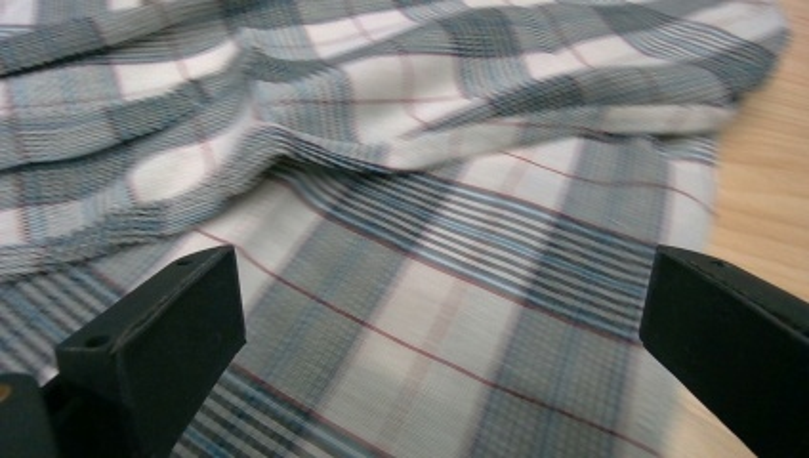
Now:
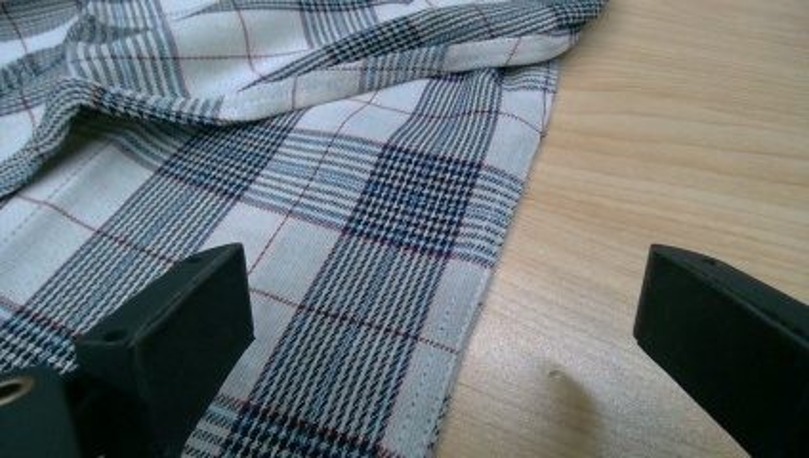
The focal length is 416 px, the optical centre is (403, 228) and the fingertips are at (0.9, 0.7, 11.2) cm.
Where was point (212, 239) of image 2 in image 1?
[391, 298]
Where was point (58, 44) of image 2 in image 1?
[220, 72]
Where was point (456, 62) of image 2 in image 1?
[615, 124]
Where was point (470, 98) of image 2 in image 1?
[632, 166]
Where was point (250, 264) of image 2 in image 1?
[435, 331]
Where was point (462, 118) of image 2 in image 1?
[627, 189]
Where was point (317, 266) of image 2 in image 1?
[503, 341]
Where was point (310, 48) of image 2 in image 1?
[463, 95]
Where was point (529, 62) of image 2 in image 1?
[692, 131]
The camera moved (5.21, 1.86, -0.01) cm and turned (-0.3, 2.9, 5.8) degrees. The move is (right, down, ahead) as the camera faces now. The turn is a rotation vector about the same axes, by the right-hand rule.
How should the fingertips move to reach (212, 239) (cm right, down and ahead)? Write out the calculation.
Same point in image 1: (391, 298)
Lens distortion: small
Corrected for the turn = (391, 298) rotated by (0.3, -2.9, -5.8) degrees = (377, 298)
Disparity in x = 377 - 212 = 165 px
Pixels from centre = 377 - 403 = -26 px
Depth = (focal length * move right - pixels from centre * move ahead) / disparity = (416 * 5.21 - (-26) * (-0.01)) / 165 = (2167.36 - 0.26) / 165 = 2167.1 / 165 = 13.1 cm
Right of the camera = (x - centre x) * depth / focal length = (212 - 403) * 13.1 / 416 = -6.0 cm
Down from the camera = (y - centre y) * depth / focal length = (239 - 228) * 13.1 / 416 = 0.3 cm
From the fingertips = (right, down, depth) - fingertips = (-6.0, 0.3, 13.1) - (0.9, 0.7, 11.2) = (-6.9, -0.4, 1.9) cm
Between the fingers? no
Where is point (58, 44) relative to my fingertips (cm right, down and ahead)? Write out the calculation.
Same point in image 1: (220, 72)
Lens distortion: small
Corrected for the turn = (220, 72) rotated by (0.3, -2.9, -5.8) degrees = (178, 86)
Disparity in x = 178 - 58 = 120 px
Pixels from centre = 178 - 403 = -225 px
Depth = (focal length * move right - pixels from centre * move ahead) / disparity = (416 * 5.21 - (-225) * (-0.01)) / 120 = (2167.36 - 2.25) / 120 = 2165.11 / 120 = 18.0 cm
Right of the camera: about -15.1 cm
Down from the camera: about -8.1 cm
From the fingertips = (right, down, depth) - fingertips = (-15.1, -8.1, 18.0) - (0.9, 0.7, 11.2) = (-16.0, -8.8, 6.8) cm
Between the fingers? no
